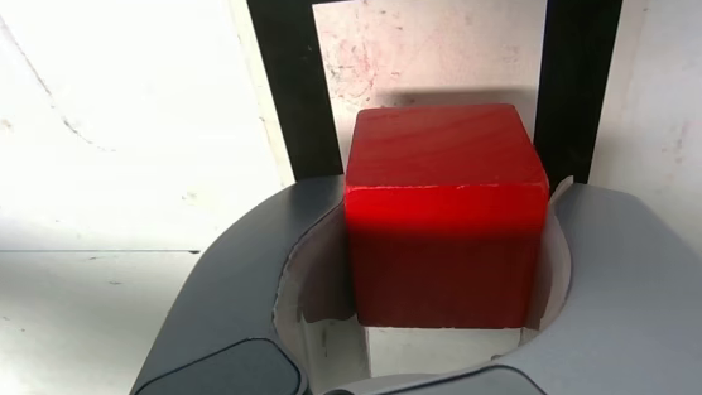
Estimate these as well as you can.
Input: teleop here, will the red cube seen at 447,194 fit between the pads at 90 millimetres open?
a) No
b) Yes
Output: b)
Input: Tell me how long the red cube seen at 447,194 is, end to end.
a) 83 millimetres
b) 55 millimetres
Output: b)
Input: camera to the red cube seen at 447,194 distance pls
a) 142 millimetres
b) 96 millimetres
Output: b)
